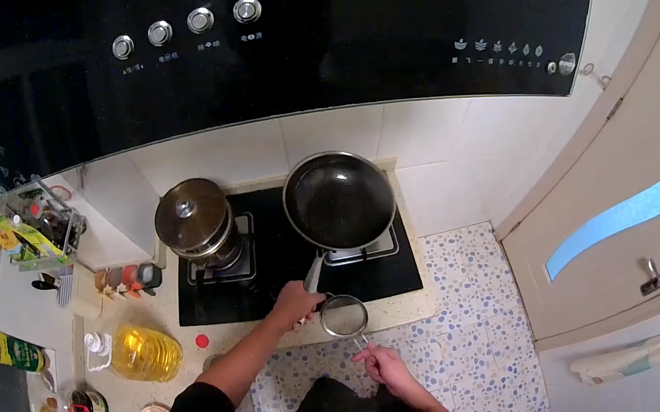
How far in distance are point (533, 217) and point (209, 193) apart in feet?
5.154

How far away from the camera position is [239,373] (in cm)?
42.4

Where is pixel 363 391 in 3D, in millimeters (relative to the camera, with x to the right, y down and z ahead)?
(161, 954, 1337)

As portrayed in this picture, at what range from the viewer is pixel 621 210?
824 millimetres

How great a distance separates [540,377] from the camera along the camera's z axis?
126.3 cm

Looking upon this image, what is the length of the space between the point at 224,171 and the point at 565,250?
1.638m

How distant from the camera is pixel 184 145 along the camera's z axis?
0.911 m

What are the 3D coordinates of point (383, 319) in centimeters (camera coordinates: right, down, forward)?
(15.5, 33.6, 84.0)

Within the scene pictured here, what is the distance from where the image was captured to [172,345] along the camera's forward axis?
0.744 meters

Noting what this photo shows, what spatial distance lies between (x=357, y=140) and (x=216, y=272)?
60.3 cm

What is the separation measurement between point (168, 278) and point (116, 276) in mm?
198

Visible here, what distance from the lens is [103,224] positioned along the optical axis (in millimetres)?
699

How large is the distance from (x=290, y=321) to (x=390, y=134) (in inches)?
26.98

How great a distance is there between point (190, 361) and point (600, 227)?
1.683m

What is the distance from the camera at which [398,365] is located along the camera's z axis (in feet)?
1.696

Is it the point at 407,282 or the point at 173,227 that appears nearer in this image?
the point at 173,227

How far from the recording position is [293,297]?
598 millimetres

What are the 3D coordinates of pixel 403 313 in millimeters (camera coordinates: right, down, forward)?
(213, 320, 836)

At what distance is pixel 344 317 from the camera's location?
2.651 feet
